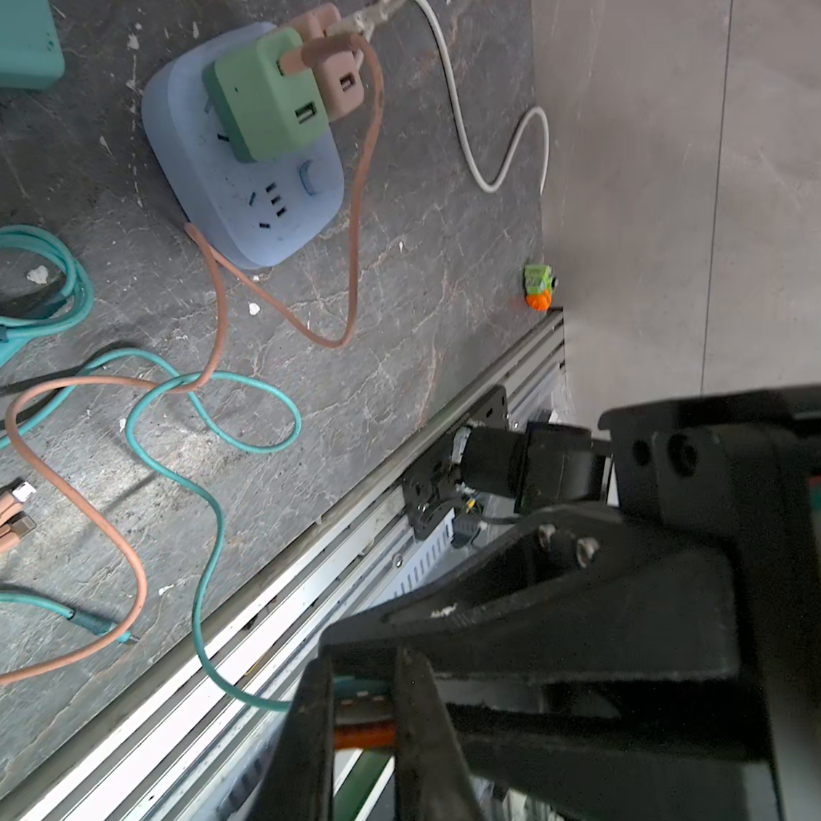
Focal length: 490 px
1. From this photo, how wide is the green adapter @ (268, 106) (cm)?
My estimate is 4.8 cm.
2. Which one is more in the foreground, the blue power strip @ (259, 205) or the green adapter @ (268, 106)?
Going with the green adapter.
